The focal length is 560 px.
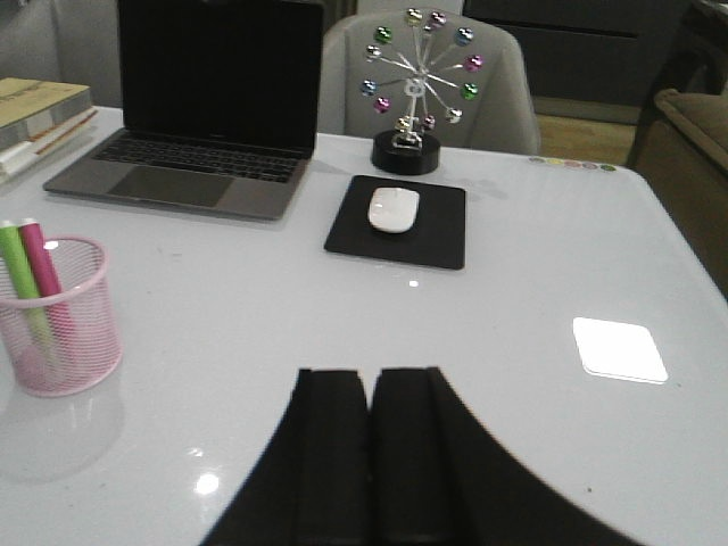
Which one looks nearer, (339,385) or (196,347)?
(339,385)

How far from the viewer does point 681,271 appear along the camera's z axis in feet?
2.17

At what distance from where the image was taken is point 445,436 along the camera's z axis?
0.291 feet

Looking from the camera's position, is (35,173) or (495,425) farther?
(35,173)

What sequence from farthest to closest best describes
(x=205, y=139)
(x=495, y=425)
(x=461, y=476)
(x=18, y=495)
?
(x=205, y=139) > (x=495, y=425) > (x=18, y=495) > (x=461, y=476)

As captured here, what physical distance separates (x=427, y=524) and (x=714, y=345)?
589 mm

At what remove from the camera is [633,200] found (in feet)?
2.63

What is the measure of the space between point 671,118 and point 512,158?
874 millimetres

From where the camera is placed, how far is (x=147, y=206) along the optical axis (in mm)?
692

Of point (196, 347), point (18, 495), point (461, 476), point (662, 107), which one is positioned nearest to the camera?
point (461, 476)

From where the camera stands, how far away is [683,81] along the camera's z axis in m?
1.85

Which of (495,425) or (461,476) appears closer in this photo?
(461,476)

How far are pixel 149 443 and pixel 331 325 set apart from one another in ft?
0.62

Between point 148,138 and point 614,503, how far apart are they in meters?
0.75

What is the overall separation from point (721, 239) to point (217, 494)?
4.046 feet

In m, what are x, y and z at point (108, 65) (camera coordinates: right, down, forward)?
(-0.529, -0.409, 1.189)

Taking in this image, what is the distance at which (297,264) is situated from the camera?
0.62 metres

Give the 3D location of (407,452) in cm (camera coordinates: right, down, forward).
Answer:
(0.8, 3.1, 9.0)

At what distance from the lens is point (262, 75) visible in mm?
809

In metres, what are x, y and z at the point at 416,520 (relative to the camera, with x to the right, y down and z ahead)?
(0.008, 0.035, 0.076)

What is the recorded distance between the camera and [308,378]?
10.9 centimetres

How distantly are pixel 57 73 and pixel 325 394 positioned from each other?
1.30 meters

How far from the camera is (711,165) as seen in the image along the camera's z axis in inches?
51.33
